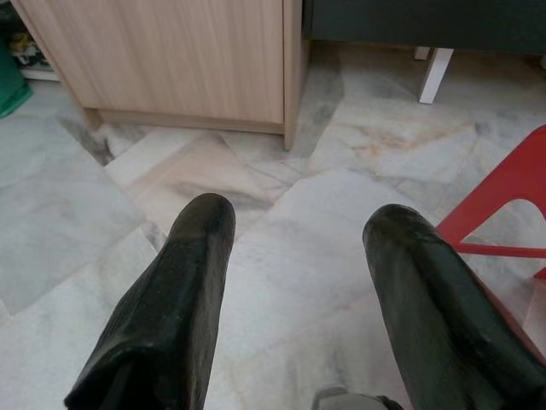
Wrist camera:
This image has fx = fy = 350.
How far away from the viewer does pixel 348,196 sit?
32.1 inches
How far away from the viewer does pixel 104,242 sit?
29.6 inches
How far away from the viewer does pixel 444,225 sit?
20.1 inches
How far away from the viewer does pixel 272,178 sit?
33.3 inches
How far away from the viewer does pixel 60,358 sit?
24.2 inches
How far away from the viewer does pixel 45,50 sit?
30.0 inches
